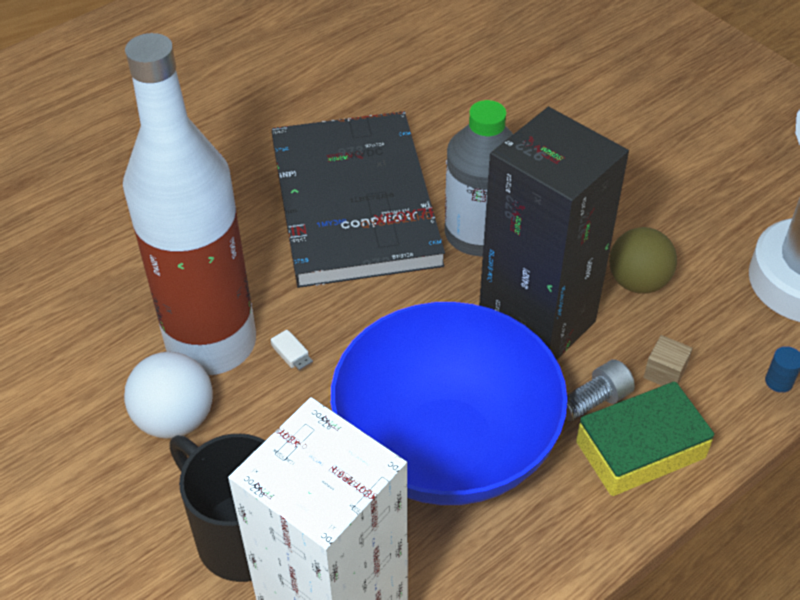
**Question:** Given the book at (355, 200) and the ball at (168, 395), return the one closer to the camera.
(1) the book
(2) the ball
**Answer:** 2

**Question:** What's the distance from my viewpoint to the bolt at (600, 389)?
(1) 513 millimetres
(2) 904 millimetres
**Answer:** 2

**Question:** So is the plug at (291, 351) further from the camera than 2000 millimetres, would you say?
(1) No
(2) Yes
**Answer:** 1

**Question:** Is the camera closer to pixel (374, 283) than to pixel (345, 534)?
(1) Yes
(2) No
**Answer:** 2

**Question:** Please report the distance between the lens and pixel (281, 536).
(1) 326 millimetres
(2) 634 millimetres
(3) 168 millimetres
**Answer:** 2

**Question:** I want to know how far pixel (431, 356) is from the camera.
(1) 439 millimetres
(2) 928 millimetres
(3) 1964 millimetres
(4) 207 millimetres
**Answer:** 2

